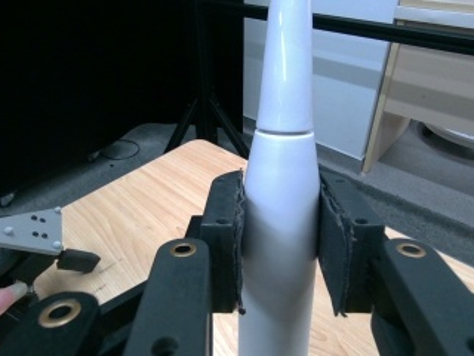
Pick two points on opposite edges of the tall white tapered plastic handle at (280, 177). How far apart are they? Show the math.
Actual size ~ 2.0 cm
Opposite edges: (246, 176), (319, 179)
Size in pixels = sqrt((319 - 246)**2 + (179 - 176)**2) = 73 px
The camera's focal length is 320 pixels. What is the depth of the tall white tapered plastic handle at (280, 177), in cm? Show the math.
Depth = focal length * actual size / size in pixels = 320 * 2.0 / 73 = 8.8 cm
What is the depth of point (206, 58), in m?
1.38
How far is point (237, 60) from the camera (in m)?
1.52
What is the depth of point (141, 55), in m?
1.53
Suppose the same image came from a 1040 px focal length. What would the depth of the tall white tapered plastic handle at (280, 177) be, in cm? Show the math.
Depth = focal length * actual size / size in pixels = 1040 * 2.0 / 73 = 28.5 cm
